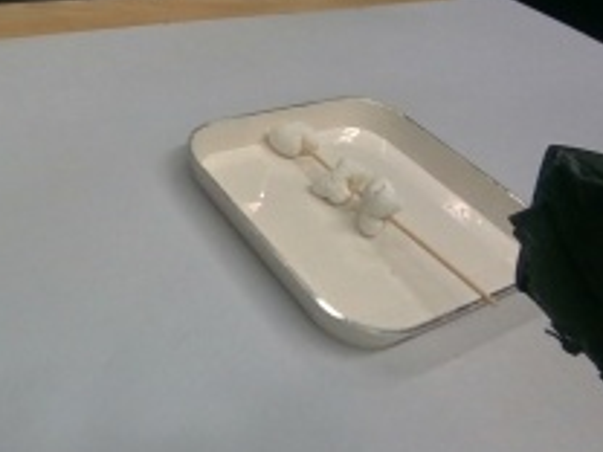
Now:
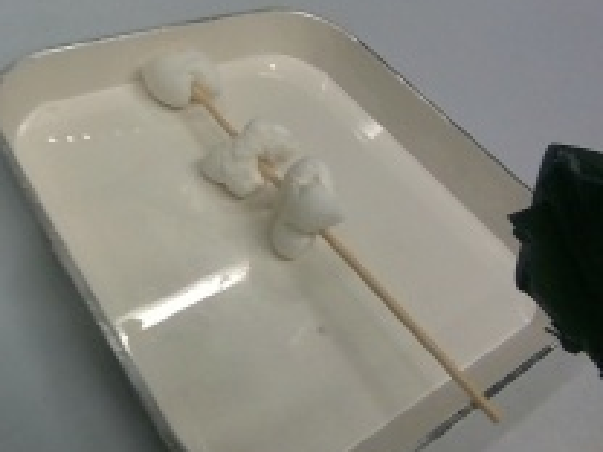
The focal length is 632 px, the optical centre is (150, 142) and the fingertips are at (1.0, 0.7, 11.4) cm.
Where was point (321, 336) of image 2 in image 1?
[392, 276]
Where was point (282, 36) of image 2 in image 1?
[354, 115]
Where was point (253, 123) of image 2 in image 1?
[342, 160]
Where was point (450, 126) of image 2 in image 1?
[472, 168]
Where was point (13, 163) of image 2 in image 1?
[208, 183]
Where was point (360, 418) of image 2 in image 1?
[416, 317]
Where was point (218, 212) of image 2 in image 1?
[325, 213]
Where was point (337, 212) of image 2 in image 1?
[398, 204]
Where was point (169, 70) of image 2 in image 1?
[287, 133]
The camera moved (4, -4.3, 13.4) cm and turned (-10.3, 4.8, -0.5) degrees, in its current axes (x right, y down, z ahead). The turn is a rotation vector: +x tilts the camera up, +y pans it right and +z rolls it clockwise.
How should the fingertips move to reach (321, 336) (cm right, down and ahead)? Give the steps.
Match in image 1: (392, 276)
Lens distortion: small
With the camera's turn undone = (392, 276) rotated by (10.3, -4.8, 0.5) degrees = (328, 160)
Parallax in y = 160 - 336 = -176 px
Pixels from centre = 160 - 142 = 18 px
Depth = (focal length · move down - pixels from centre · move ahead) / parallax = (632 · (-4.3) - 18 · 13.4) / (-176) = (-2717.6 - 241.2) / (-176) = -2958.8 / (-176) = 16.8 cm
Right of the camera = (x - centre x) · depth / focal length = (321 - 150) · 16.8 / 632 = 4.5 cm
Down from the camera = (y - centre y) · depth / focal length = (336 - 142) · 16.8 / 632 = 5.2 cm
Offset = (right, down, depth) - fingertips = (4.5, 5.2, 16.8) - (1.0, 0.7, 11.4) = (3.5, 4.5, 5.4) cm
Between the fingers? no
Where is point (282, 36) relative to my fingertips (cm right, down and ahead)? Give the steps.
Match in image 1: (354, 115)
Lens distortion: small
With the camera's turn undone = (354, 115) rotated by (10.3, -4.8, 0.5) degrees = (302, 3)
Parallax in y = 3 - 36 = -33 px
Pixels from centre = 3 - 142 = -139 px
Depth = (focal length · move down - pixels from centre · move ahead) / parallax = (632 · (-4.3) - (-139) · 13.4) / (-33) = (-2717.6 - (-1862.6)) / (-33) = -855 / (-33) = 25.9 cm
Right of the camera = (x - centre x) · depth / focal length = (282 - 150) · 25.9 / 632 = 5.4 cm
Down from the camera = (y - centre y) · depth / focal length = (36 - 142) · 25.9 / 632 = -4.3 cm
Offset = (right, down, depth) - fingertips = (5.4, -4.3, 25.9) - (1.0, 0.7, 11.4) = (4.4, -5.0, 14.5) cm
Between the fingers? no
